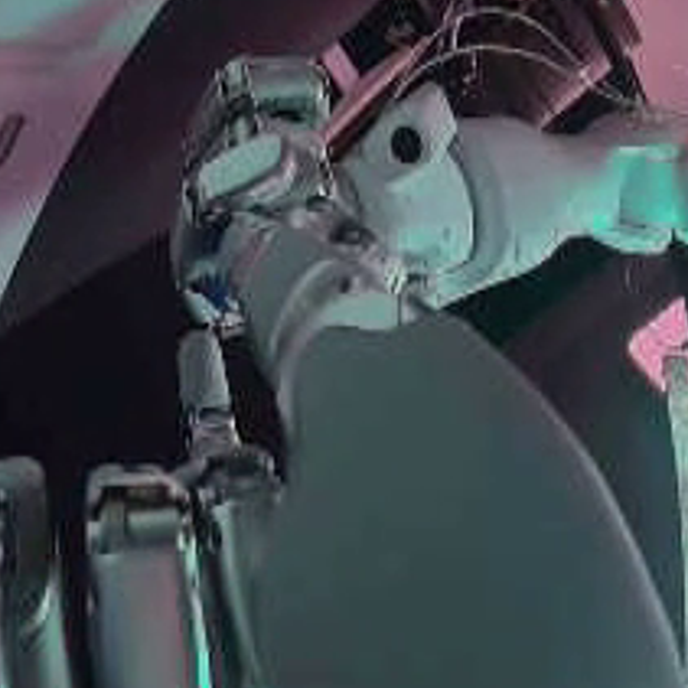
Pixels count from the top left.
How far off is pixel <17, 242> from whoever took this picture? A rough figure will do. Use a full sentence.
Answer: The camera sees pixel <17, 242> at a depth of 24 cm.
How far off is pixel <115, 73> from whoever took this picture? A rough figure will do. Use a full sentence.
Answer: The camera sees pixel <115, 73> at a depth of 21 cm.
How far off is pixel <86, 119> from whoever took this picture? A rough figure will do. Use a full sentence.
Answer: The camera sees pixel <86, 119> at a depth of 21 cm.
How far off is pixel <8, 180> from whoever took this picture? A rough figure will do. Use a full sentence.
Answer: The camera sees pixel <8, 180> at a depth of 18 cm.
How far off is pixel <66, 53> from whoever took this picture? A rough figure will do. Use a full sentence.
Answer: The camera sees pixel <66, 53> at a depth of 16 cm.
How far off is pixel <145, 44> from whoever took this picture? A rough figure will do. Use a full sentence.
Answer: The camera sees pixel <145, 44> at a depth of 21 cm.
